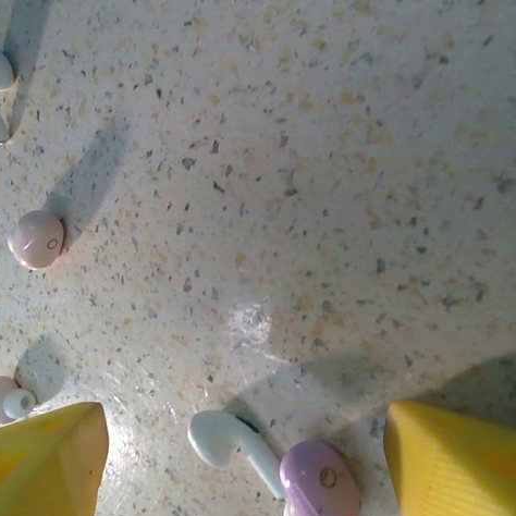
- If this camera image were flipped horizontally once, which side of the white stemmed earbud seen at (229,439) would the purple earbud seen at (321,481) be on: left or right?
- Left
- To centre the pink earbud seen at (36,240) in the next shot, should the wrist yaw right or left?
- Left
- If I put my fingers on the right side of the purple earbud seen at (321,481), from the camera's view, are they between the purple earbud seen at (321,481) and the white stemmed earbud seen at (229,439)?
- No
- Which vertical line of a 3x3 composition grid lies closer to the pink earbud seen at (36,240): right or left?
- Left
